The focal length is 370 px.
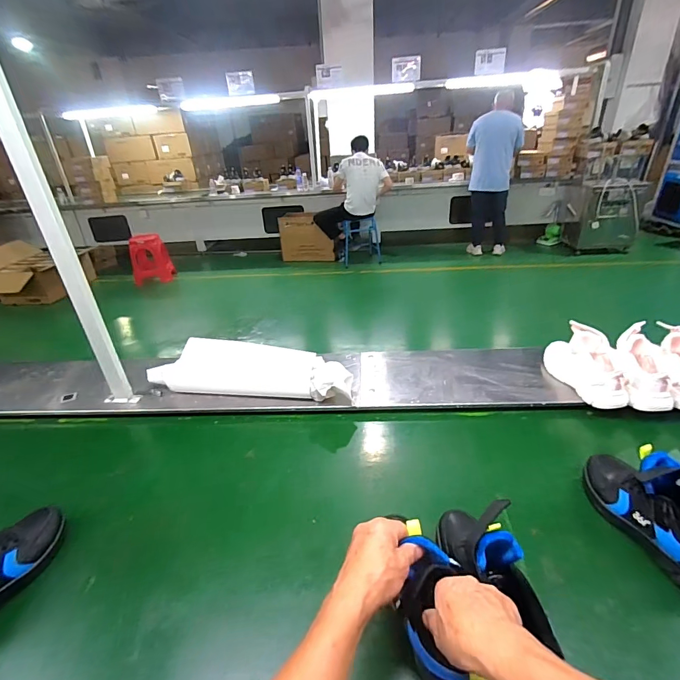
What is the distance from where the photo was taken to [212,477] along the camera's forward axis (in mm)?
758

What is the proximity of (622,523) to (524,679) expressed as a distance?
0.460 meters

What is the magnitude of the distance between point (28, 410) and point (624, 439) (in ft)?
4.818

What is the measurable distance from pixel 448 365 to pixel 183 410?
70.3cm

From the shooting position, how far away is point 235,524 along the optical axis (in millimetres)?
665

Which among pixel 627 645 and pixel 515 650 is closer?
pixel 515 650

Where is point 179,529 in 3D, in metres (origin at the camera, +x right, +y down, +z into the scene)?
(-0.283, 0.335, 0.661)

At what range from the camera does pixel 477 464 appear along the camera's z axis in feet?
2.426

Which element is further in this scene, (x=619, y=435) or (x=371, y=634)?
(x=619, y=435)

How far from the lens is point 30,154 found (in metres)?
0.645

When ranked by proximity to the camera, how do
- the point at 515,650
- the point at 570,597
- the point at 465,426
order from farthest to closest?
1. the point at 465,426
2. the point at 570,597
3. the point at 515,650

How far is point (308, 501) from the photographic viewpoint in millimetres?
679

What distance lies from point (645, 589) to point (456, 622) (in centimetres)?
39.1

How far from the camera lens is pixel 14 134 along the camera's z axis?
621mm

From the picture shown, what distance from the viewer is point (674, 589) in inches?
21.13

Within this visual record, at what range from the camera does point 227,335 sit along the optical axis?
284.9cm

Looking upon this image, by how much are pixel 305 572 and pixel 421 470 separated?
0.929ft

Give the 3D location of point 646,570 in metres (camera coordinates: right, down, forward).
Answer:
(0.459, 0.346, 0.560)

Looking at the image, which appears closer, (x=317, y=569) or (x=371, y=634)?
(x=371, y=634)

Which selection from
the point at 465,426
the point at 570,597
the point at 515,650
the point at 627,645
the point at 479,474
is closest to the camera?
the point at 515,650

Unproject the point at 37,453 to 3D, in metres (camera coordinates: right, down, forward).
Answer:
(-0.734, 0.276, 0.909)

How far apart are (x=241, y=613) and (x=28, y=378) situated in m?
0.895

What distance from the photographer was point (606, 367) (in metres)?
0.840
